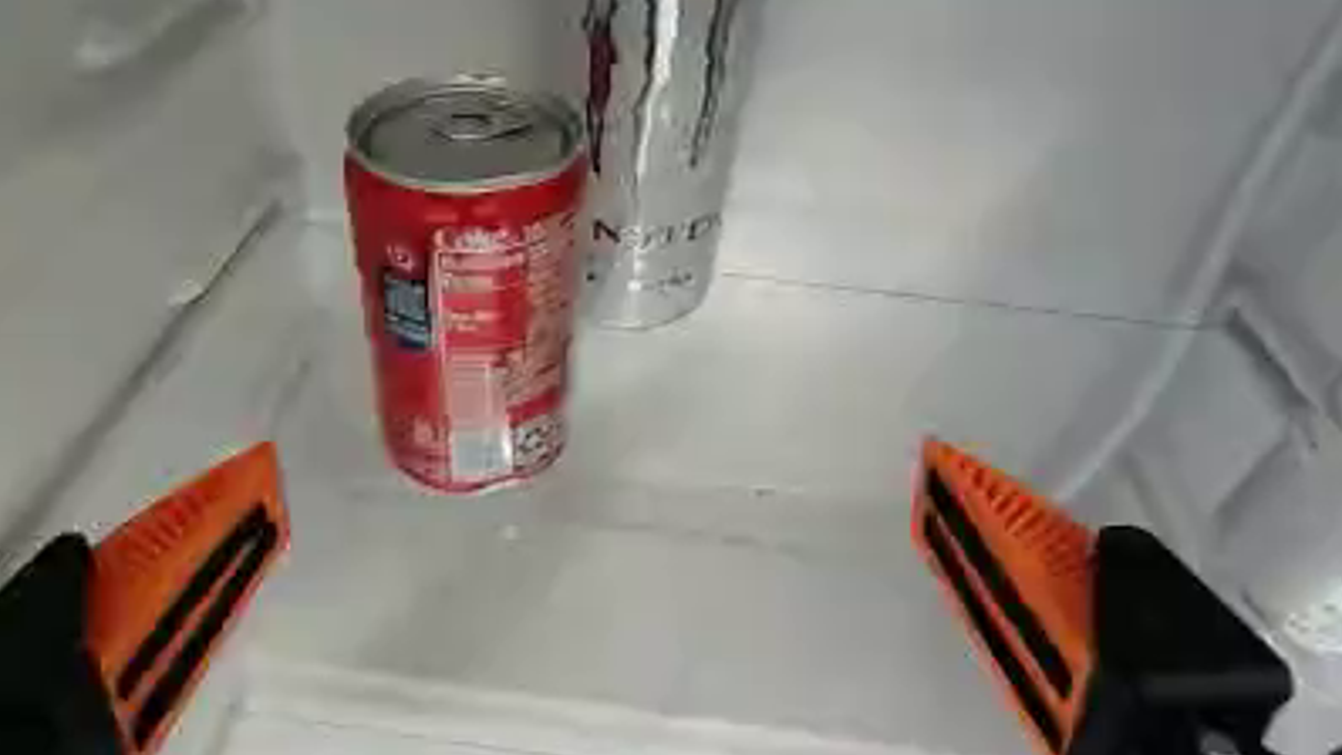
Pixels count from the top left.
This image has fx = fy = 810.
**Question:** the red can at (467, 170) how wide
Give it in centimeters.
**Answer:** From the image, the width of the red can at (467, 170) is estimated at 4.9 cm.

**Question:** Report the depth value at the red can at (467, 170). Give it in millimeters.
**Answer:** The depth of the red can at (467, 170) is 170 mm.

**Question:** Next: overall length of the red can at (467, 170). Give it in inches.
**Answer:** Physically, the red can at (467, 170) is about 4.3 in in length.

